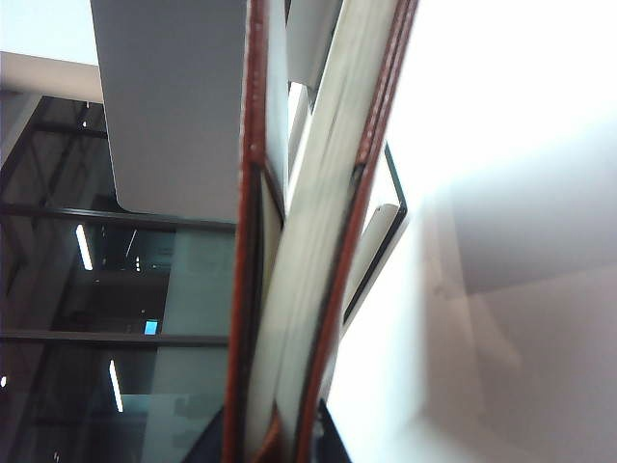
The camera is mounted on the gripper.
Which is nearer to us in this shot, the spot at [200, 388] or the spot at [350, 68]?
Between the spot at [200, 388] and the spot at [350, 68], the one that comes first in depth is the spot at [350, 68].
In three-dimensional space, how far apart are the spot at [341, 95] and the spot at [52, 52]?
The real-world distance between the spot at [341, 95] and the spot at [52, 52] is approximately 3.53 metres.
What depth does the camera see the spot at [341, 95] at?
The depth at the spot at [341, 95] is 0.08 metres.
